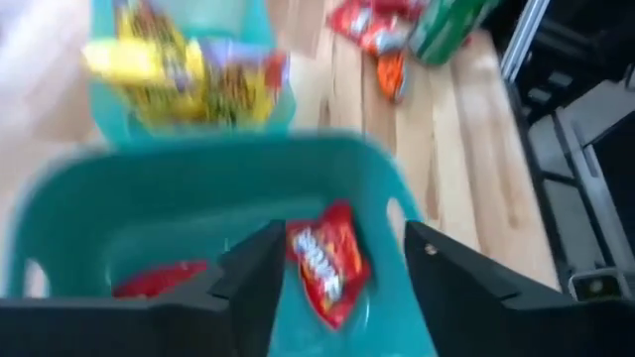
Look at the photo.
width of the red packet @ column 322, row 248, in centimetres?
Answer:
4.6
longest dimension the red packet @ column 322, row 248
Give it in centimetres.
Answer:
6.9
